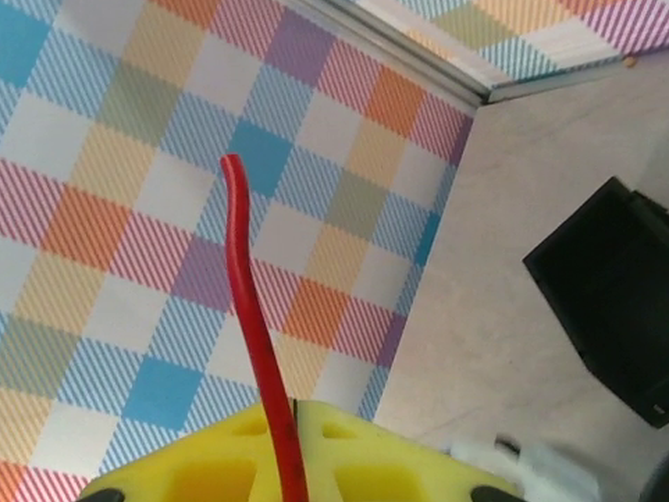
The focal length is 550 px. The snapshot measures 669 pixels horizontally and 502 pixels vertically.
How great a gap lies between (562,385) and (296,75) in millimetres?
524

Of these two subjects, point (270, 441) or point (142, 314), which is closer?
point (270, 441)

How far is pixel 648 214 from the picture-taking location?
485 millimetres

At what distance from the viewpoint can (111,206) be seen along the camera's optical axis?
0.685 metres

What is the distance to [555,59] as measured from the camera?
29.26 inches

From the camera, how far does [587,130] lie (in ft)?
2.215

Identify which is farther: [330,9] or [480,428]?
[330,9]

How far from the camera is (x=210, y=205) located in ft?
2.439

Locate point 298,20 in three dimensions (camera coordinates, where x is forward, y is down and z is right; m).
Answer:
(0.775, -0.335, -0.053)

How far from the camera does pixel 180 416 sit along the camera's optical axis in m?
0.754

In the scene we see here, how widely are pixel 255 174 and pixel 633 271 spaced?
473mm

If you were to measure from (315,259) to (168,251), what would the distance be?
21.8 centimetres

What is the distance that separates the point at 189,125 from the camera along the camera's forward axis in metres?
0.720

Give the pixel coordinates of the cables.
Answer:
[255, 305]

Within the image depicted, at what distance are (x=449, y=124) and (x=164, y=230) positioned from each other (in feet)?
1.622

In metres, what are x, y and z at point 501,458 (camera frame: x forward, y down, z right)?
(0.255, 0.092, 0.074)

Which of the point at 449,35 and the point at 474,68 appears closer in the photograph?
the point at 449,35

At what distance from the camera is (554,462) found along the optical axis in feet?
0.793
